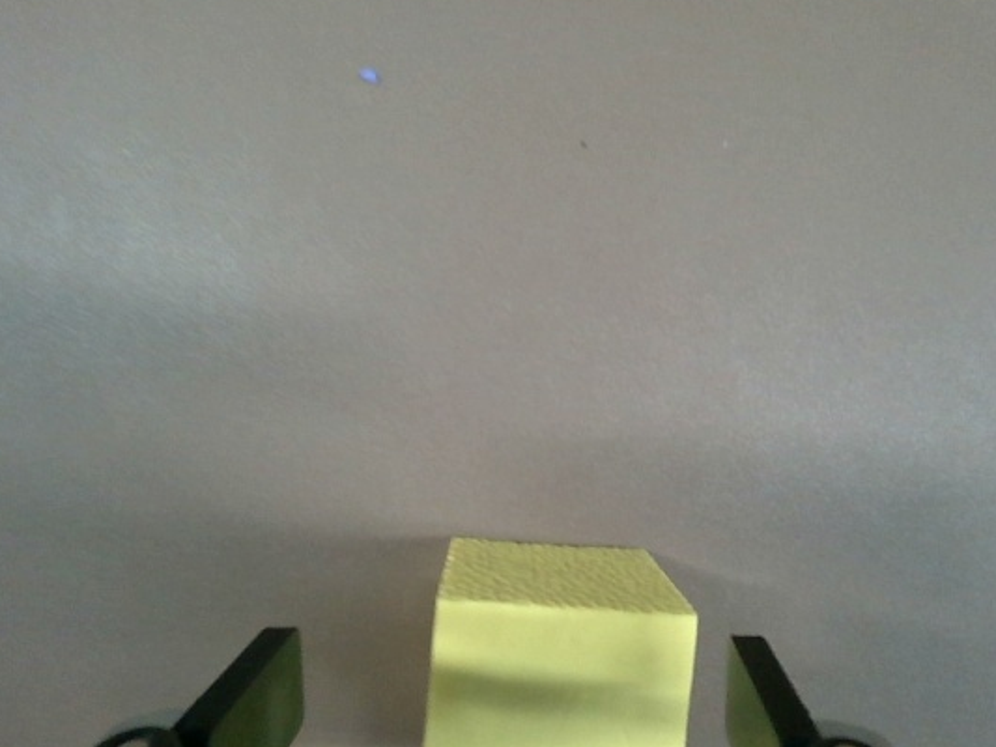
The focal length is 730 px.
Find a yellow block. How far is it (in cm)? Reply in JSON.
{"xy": [565, 643], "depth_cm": 16.2}
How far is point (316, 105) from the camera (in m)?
0.211
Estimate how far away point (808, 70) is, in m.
0.225
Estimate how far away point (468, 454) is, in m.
0.219
